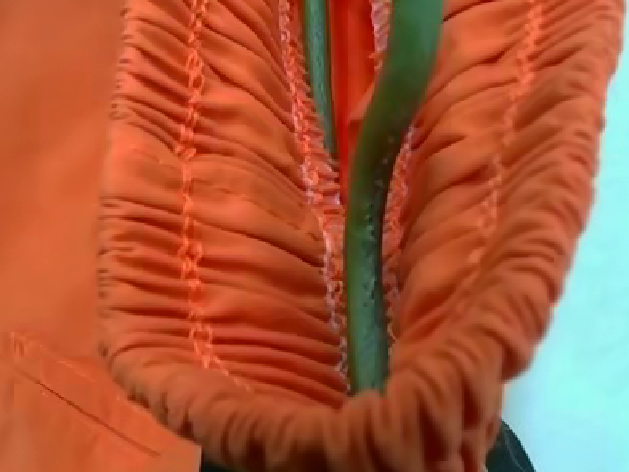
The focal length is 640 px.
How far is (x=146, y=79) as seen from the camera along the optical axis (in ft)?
0.292

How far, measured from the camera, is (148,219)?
0.078 m

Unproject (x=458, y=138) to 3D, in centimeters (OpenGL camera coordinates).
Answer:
(1.6, 1.1, -7.4)

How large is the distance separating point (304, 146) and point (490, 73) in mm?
34

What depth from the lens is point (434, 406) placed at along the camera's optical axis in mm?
62

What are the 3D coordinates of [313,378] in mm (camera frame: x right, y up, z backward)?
(0, -17, -77)

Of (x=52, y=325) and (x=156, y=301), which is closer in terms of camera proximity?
(x=156, y=301)

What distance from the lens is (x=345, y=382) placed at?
0.255ft

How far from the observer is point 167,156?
0.277ft

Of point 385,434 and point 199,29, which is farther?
point 199,29

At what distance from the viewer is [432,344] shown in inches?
2.68

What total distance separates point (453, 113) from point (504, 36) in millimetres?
11

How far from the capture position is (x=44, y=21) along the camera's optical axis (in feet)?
0.740

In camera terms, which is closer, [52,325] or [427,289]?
[427,289]

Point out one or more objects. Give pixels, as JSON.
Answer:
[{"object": "wire hanger", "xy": [385, 137]}]

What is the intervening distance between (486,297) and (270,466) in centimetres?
2.9

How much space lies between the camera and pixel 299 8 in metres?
0.113
